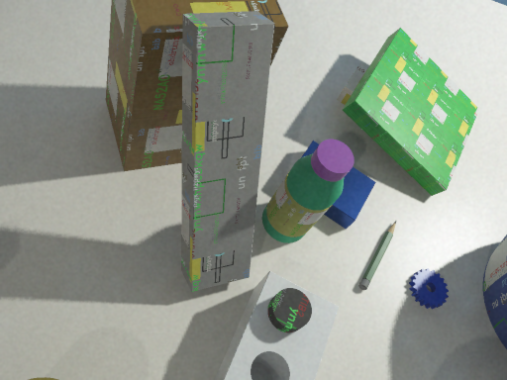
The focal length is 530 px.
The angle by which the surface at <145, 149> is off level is 90 deg.
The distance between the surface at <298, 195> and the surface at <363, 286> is 12.1 centimeters.
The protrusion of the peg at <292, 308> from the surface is 1.3 centimeters.
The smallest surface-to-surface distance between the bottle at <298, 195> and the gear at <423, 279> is 11.0 centimeters.
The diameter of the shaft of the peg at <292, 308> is 3.1 centimeters.
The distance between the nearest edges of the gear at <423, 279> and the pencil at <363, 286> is 3.4 centimeters.
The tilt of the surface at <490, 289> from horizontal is 73 deg.
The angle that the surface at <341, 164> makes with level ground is 0 deg.
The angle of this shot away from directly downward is 32 deg.
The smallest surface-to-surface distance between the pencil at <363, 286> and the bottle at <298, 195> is 6.6 centimeters.
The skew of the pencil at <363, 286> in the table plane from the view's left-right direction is 59 deg.
